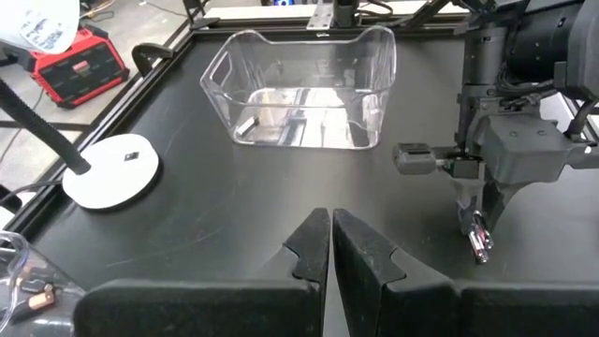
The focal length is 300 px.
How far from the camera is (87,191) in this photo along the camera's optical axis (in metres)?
0.424

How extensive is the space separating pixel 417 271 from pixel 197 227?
0.373 meters

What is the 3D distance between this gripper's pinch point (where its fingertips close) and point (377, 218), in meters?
0.283

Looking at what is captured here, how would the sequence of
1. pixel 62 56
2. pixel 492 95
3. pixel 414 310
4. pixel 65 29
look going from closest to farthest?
1. pixel 414 310
2. pixel 492 95
3. pixel 65 29
4. pixel 62 56

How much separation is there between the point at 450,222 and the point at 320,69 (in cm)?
33.6

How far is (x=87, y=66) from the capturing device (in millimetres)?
2538

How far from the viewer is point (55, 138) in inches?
15.65

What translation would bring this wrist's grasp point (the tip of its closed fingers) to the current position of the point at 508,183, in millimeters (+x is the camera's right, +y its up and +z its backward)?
(163, 9, -143)

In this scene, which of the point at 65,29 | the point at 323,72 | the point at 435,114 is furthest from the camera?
the point at 323,72

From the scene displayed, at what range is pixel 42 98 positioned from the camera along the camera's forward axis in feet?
8.984

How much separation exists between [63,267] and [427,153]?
0.454 metres

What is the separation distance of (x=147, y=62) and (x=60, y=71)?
2353 millimetres

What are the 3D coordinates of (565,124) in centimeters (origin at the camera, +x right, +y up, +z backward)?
(39.6, 7.0, -45.0)

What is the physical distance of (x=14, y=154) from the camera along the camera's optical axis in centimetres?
225.6

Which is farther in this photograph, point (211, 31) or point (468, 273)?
point (211, 31)

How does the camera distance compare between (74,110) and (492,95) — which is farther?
(74,110)

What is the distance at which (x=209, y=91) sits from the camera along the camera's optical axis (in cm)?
41.5

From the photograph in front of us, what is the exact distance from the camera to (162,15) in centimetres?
366.9

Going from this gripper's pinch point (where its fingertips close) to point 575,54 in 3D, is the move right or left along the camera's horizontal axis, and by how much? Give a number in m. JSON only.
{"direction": "right", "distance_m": 0.164}

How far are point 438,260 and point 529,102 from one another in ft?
0.593

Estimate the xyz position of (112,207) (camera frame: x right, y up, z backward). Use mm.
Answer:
(-272, -51, -432)

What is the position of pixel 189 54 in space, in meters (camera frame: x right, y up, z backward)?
(-0.271, 0.281, -0.724)

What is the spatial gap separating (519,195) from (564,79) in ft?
0.736

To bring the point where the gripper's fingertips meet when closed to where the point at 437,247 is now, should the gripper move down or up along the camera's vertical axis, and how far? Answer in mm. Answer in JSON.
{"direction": "down", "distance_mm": 67}

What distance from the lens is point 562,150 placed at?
219 millimetres

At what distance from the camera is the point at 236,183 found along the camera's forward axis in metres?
0.438

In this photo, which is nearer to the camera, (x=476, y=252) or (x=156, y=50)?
(x=476, y=252)
